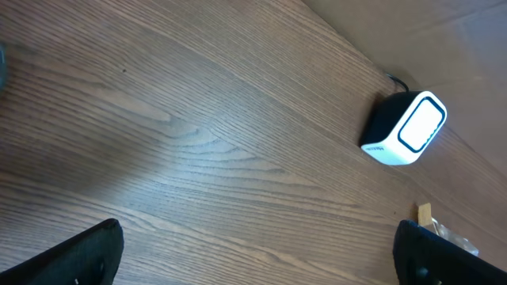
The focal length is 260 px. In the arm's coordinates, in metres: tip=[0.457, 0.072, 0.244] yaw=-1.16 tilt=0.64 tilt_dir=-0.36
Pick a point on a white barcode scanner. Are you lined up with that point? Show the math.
White barcode scanner: pixel (409, 115)
Going straight down, the gripper lands at: (160, 167)
Gap right in the picture ≈ 0.367 m
Gap up in the picture ≈ 0.076 m
Picture right, in the arm's axes = (cos(yaw), sin(yaw)) = (cos(-1.16), sin(-1.16)) = (0.399, -0.917)
Picture up, in the arm's axes = (-sin(yaw), cos(yaw)) = (0.917, 0.399)
Move = gap right × picture right + gap up × picture up = 0.367 × (0.399, -0.917) + 0.076 × (0.917, 0.399) = (0.216, -0.306) m
Goal = tip + move = (0.457, 0.072) + (0.216, -0.306) = (0.673, -0.234) m
Length of the move = √(0.216² + (-0.306)²) = 0.375 m
Lined up (within 0.02 m)? 0.375 ≥ 0.02, so no
